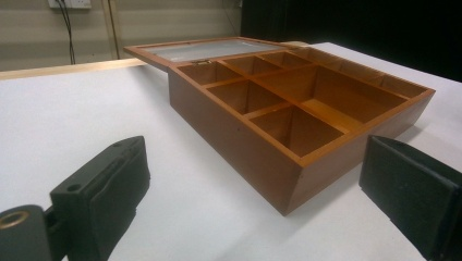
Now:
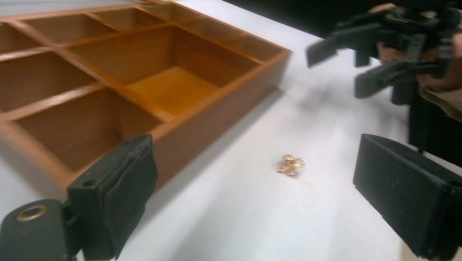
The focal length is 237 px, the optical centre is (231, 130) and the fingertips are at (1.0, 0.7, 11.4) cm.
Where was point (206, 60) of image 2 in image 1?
[346, 94]
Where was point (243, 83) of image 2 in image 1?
[396, 113]
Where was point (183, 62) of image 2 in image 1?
[321, 95]
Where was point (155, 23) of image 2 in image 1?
[305, 63]
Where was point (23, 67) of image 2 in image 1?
[232, 90]
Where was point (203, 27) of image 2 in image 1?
[339, 68]
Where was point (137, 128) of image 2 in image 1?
[309, 139]
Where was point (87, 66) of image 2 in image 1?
[274, 91]
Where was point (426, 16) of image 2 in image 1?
out of view
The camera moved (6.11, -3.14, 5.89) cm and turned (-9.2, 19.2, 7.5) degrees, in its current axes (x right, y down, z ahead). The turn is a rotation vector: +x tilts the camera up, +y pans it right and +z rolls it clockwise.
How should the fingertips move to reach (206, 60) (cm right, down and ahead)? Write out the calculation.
Match in image 1: (346, 94)
Lens distortion: small
Corrected for the turn = (346, 94) rotated by (9.2, -19.2, -7.5) degrees = (254, 50)
Parallax in x = 254 - 206 = 48 px
Pixels from centre = 254 - 231 = 23 px
Depth = (focal length × move right - pixels from centre × move ahead) / parallax = (237 × 6.11 - 23 × 5.89) / 48 = (1448.07 - 135.47) / 48 = 1312.6 / 48 = 27.3 cm
Right of the camera = (x - centre x) × depth / focal length = (206 - 231) × 27.3 / 237 = -2.9 cm
Down from the camera = (y - centre y) × depth / focal length = (60 - 130) × 27.3 / 237 = -8.1 cm
From the fingertips = (right, down, depth) - fingertips = (-2.9, -8.1, 27.3) - (1.0, 0.7, 11.4) = (-3.9, -8.8, 15.9) cm
Would the fingertips close on that exact spot? no
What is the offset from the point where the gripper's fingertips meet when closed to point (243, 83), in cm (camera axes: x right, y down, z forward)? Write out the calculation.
Match in image 1: (396, 113)
Lens distortion: small
Corrected for the turn = (396, 113) rotated by (9.2, -19.2, -7.5) degrees = (295, 65)
Parallax in x = 295 - 243 = 52 px
Pixels from centre = 295 - 231 = 64 px
Depth = (focal length × move right - pixels from centre × move ahead) / parallax = (237 × 6.11 - 64 × 5.89) / 52 = (1448.07 - 376.96) / 52 = 1071.11 / 52 = 20.6 cm
Right of the camera = (x - centre x) × depth / focal length = (243 - 231) × 20.6 / 237 = 1.0 cm
Down from the camera = (y - centre y) × depth / focal length = (83 - 130) × 20.6 / 237 = -4.1 cm
From the fingertips = (right, down, depth) - fingertips = (1.0, -4.1, 20.6) - (1.0, 0.7, 11.4) = (0.0, -4.8, 9.2) cm
Would the fingertips close on that exact spot? no
